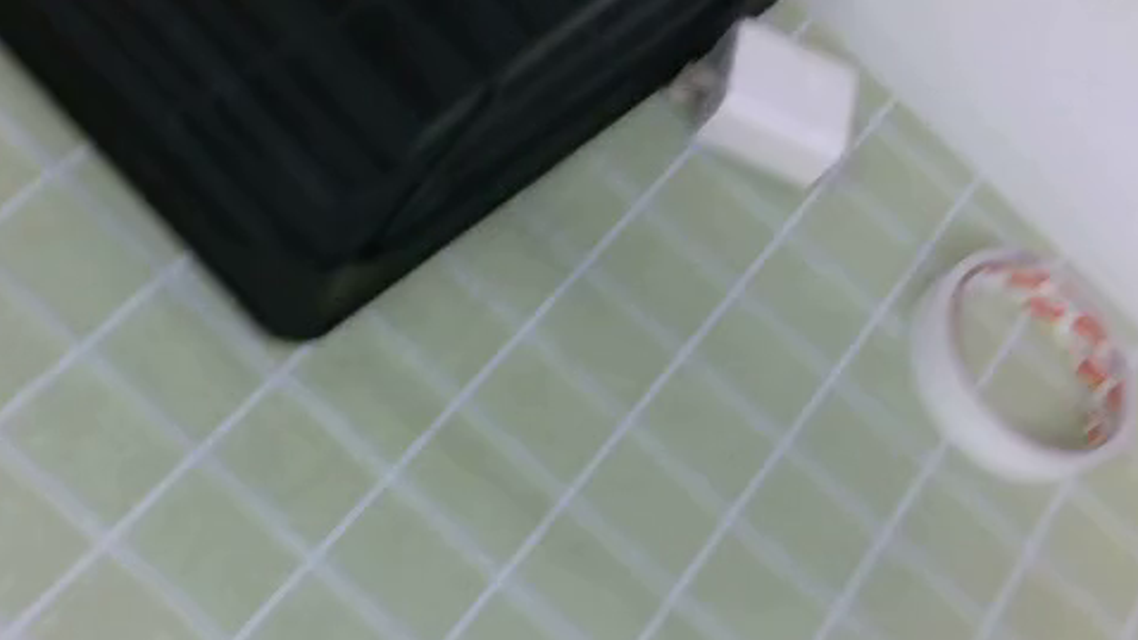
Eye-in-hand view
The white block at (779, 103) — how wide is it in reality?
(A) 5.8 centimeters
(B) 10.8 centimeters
(A) 5.8 centimeters
